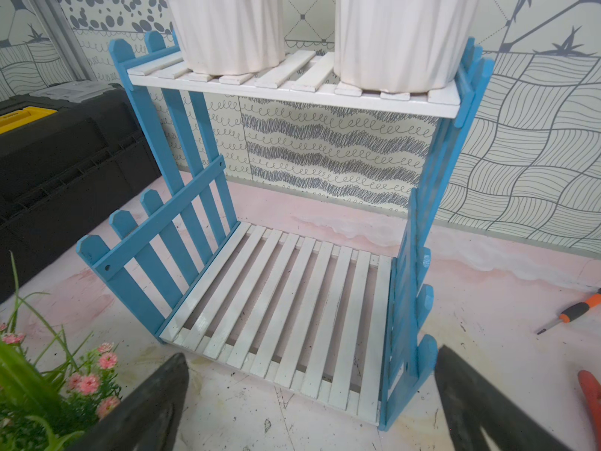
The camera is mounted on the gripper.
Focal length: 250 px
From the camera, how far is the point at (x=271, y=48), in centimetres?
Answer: Depth: 20.3 centimetres.
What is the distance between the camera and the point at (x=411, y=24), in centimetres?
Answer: The depth is 14.1 centimetres.
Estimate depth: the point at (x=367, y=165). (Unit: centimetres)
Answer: The point at (x=367, y=165) sits about 48.4 centimetres away.
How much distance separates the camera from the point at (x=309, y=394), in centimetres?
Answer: I'd estimate 27.6 centimetres.
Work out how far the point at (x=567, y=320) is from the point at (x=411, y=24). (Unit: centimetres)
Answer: Just about 42.0 centimetres.
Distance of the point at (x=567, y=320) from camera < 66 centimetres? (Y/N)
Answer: Y
